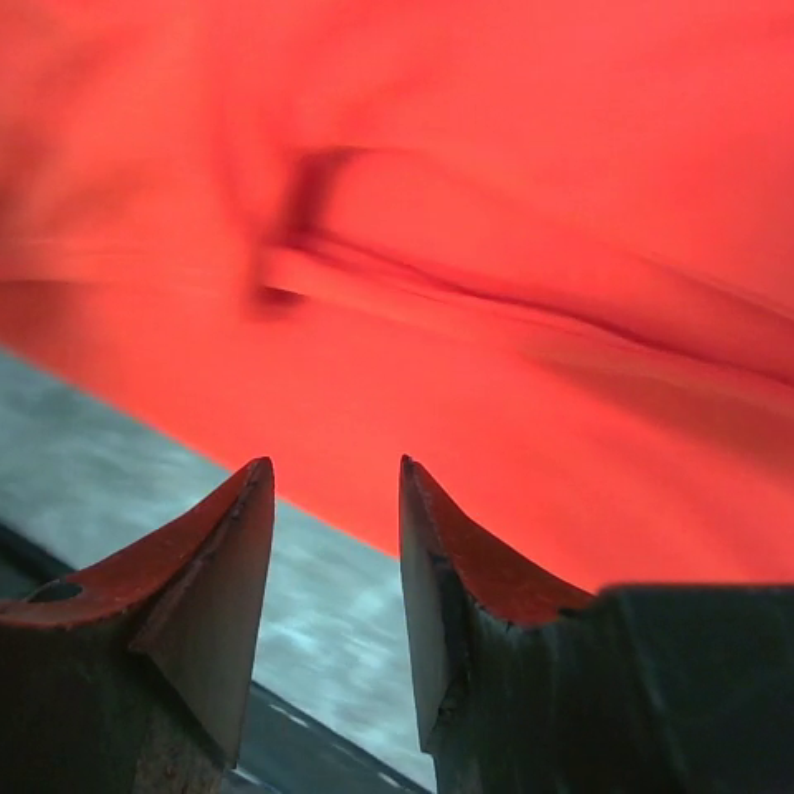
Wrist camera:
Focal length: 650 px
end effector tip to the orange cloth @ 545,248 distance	3.5 inches.
